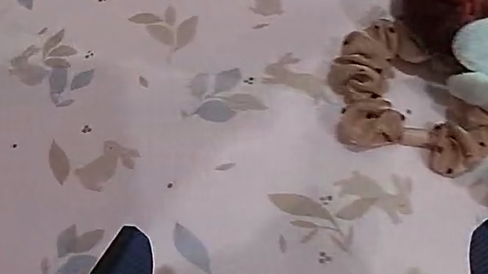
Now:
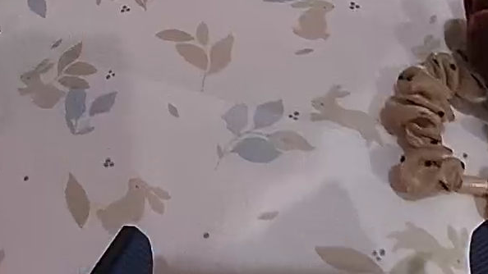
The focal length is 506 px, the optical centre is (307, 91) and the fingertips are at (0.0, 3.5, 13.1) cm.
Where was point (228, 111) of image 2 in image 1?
[192, 80]
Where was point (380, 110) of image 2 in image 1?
[327, 73]
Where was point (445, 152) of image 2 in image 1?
[384, 105]
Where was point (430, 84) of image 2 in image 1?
[369, 45]
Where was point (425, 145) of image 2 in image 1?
[365, 99]
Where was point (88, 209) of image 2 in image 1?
[68, 169]
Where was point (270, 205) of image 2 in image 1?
[228, 158]
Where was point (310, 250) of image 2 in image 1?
[263, 197]
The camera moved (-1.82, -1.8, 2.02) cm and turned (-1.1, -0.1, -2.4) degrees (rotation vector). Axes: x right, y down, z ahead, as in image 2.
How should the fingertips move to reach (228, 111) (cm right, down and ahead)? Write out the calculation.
Match in image 1: (192, 80)
Lens distortion: small
With the camera's turn undone = (192, 80) rotated by (1.1, 0.1, 2.4) degrees = (194, 65)
Shift in y = 65 - 111 = -46 px
Pixels from centre = 65 - 91 = -26 px
Depth = (focal length * move down - pixels from centre * move ahead) / shift = (506 * (-1.8) - (-26) * 2.02) / (-46) = (-910.8 - (-52.52)) / (-46) = -858.28 / (-46) = 18.7 cm
Right of the camera = (x - centre x) * depth / focal length = (228 - 307) * 18.7 / 506 = -2.9 cm
Down from the camera = (y - centre y) * depth / focal length = (111 - 91) * 18.7 / 506 = 0.7 cm
Offset = (right, down, depth) - fingertips = (-2.9, 0.7, 18.7) - (0.0, 3.5, 13.1) = (-2.9, -2.8, 5.6) cm
If I closed now, would that point be between the fingertips? no
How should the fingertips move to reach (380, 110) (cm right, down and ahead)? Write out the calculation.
Match in image 1: (327, 73)
Lens distortion: small
With the camera's turn undone = (327, 73) rotated by (1.1, 0.1, 2.4) degrees = (329, 64)
Shift in x = 329 - 380 = -51 px
Pixels from centre = 329 - 307 = 22 px
Depth = (focal length * move right - pixels from centre * move ahead) / shift = (506 * (-1.82) - 22 * 2.02) / (-51) = (-920.92 - 44.44) / (-51) = -965.36 / (-51) = 18.9 cm
Right of the camera = (x - centre x) * depth / focal length = (380 - 307) * 18.9 / 506 = 2.7 cm
Down from the camera = (y - centre y) * depth / focal length = (110 - 91) * 18.9 / 506 = 0.7 cm
Offset = (right, down, depth) - fingertips = (2.7, 0.7, 18.9) - (0.0, 3.5, 13.1) = (2.7, -2.8, 5.8) cm
If I closed now, would that point be between the fingertips? no
